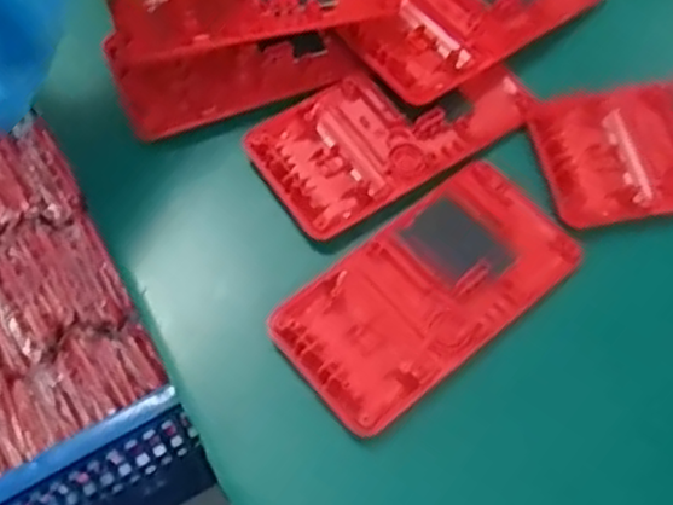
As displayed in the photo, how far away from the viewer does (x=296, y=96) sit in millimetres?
379

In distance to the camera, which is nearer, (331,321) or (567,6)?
(331,321)

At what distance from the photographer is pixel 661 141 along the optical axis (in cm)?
37.3

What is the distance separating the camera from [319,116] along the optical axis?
1.227 feet

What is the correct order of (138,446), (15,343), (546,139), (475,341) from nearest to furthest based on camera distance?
(475,341), (546,139), (138,446), (15,343)

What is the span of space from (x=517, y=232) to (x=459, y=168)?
0.125ft

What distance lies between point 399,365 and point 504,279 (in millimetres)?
55

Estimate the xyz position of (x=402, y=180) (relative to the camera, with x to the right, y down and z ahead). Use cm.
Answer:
(2.8, -3.1, 36.1)

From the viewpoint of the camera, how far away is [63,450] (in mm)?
662

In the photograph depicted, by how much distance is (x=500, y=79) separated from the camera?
397mm

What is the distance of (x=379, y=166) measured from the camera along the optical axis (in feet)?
1.205

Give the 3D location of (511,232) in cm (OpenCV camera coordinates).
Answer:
(7.2, -0.8, 35.4)

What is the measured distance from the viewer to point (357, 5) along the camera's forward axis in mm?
368

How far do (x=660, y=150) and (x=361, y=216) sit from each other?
5.22 inches

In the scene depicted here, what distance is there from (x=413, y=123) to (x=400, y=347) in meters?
0.101

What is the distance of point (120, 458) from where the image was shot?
2.632 ft

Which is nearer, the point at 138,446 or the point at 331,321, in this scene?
the point at 331,321

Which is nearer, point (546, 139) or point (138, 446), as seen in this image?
point (546, 139)

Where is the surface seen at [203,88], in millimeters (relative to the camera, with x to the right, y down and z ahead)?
(-60, -74, 380)

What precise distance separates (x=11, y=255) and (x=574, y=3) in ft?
2.358

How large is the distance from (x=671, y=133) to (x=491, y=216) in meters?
0.089

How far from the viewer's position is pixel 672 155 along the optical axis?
0.371m

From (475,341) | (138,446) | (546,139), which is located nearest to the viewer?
(475,341)
